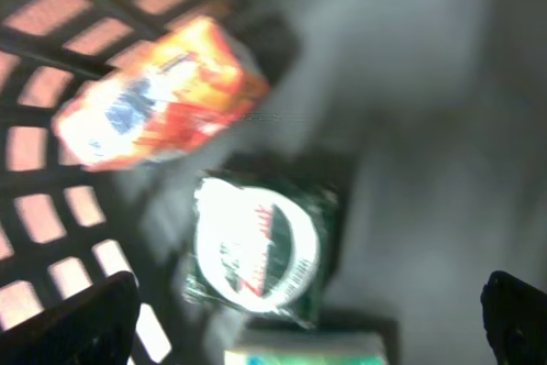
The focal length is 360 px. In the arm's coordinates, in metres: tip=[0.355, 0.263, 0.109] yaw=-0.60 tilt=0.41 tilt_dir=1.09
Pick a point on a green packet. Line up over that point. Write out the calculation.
Green packet: at (264, 217)
Spot straight below the gripper: (311, 235)
Gap right in the image ≈ -0.021 m
Gap up in the image ≈ 0.008 m
Image right, in the arm's axes = (cos(yaw), sin(yaw)) = (cos(-0.60), sin(-0.60)) = (0.825, -0.565)
Image up, in the arm's axes = (-sin(yaw), cos(yaw)) = (0.565, 0.825)
Move = gap right × image right + gap up × image up = -0.021 × (0.825, -0.565) + 0.008 × (0.565, 0.825) = (-0.013, 0.018) m
New position = tip + move = (0.355, 0.263) + (-0.013, 0.018) = (0.342, 0.281) m
Length of the move = √((-0.013)² + 0.018²) = 0.022 m
Lined up already (within 0.02 m)? 0.022 ≥ 0.02, so no
